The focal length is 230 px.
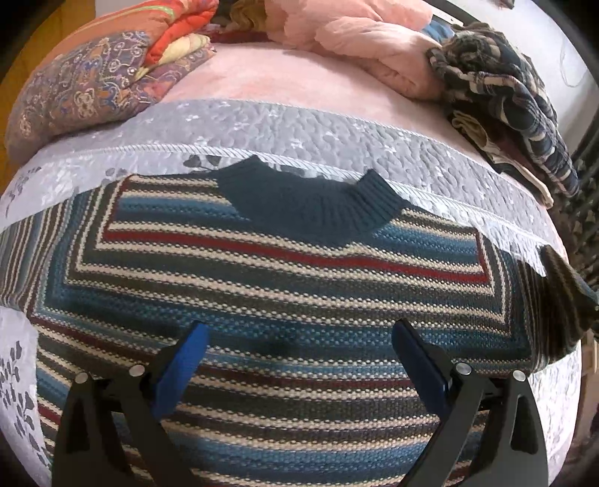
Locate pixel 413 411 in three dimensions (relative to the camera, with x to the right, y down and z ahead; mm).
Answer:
(90, 122, 133)

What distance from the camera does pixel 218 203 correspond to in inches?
7.76

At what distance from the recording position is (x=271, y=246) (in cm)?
18.6

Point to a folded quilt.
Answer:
(85, 79)

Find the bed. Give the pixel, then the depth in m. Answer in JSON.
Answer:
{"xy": [337, 127], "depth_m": 0.302}

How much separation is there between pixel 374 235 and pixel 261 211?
0.104 metres

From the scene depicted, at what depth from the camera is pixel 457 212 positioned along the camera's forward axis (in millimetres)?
252

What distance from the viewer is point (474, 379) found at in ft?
0.182

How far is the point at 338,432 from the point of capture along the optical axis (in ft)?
0.407

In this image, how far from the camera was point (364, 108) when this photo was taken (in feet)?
1.158

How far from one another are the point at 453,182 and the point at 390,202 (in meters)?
0.161

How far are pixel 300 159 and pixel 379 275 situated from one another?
163mm

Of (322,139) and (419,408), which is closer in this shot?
(419,408)

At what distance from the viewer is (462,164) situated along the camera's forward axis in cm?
30.7

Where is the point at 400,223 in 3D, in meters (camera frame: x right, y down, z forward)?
(0.101, -0.031, 0.210)

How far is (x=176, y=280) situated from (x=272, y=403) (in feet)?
0.382

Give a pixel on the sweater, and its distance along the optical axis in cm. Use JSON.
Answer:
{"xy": [284, 300], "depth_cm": 16.8}

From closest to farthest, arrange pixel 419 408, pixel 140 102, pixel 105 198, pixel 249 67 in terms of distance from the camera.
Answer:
pixel 419 408 < pixel 105 198 < pixel 140 102 < pixel 249 67

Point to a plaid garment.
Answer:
[501, 93]

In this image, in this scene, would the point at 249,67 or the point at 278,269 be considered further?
the point at 249,67

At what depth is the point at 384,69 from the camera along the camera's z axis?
1.355 ft
